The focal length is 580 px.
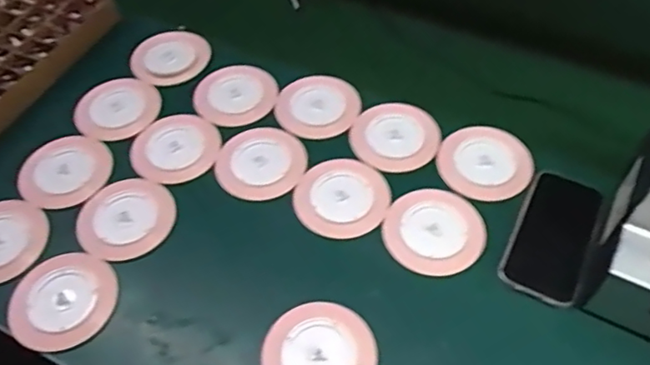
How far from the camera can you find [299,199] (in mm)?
638

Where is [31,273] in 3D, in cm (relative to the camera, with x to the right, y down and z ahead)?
(-30.3, 9.4, 60.3)

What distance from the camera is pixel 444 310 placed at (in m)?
0.562

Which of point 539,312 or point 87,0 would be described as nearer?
point 539,312

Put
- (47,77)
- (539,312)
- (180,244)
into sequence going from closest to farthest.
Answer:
(539,312)
(180,244)
(47,77)

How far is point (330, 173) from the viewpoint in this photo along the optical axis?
657 mm

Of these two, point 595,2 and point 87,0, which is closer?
point 87,0

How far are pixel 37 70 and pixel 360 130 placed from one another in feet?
1.357

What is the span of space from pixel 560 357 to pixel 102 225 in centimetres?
47.8

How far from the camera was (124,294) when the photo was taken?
590mm

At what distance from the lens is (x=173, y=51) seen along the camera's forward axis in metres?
0.784

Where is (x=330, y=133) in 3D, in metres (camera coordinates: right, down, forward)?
(0.006, -0.058, 0.697)

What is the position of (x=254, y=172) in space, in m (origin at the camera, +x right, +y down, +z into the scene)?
(-0.079, -0.012, 0.660)

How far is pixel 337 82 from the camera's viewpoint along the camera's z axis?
723mm

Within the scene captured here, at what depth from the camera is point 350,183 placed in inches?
25.47

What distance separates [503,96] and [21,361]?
653 millimetres

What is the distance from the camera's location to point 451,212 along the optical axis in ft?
2.014

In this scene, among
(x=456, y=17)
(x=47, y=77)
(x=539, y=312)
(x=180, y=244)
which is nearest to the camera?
(x=539, y=312)

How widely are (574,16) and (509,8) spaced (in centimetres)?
11.1

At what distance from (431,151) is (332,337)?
0.803 feet

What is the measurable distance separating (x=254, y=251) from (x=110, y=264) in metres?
0.149

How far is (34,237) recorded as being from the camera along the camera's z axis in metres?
0.639

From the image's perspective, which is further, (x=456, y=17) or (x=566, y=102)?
(x=456, y=17)
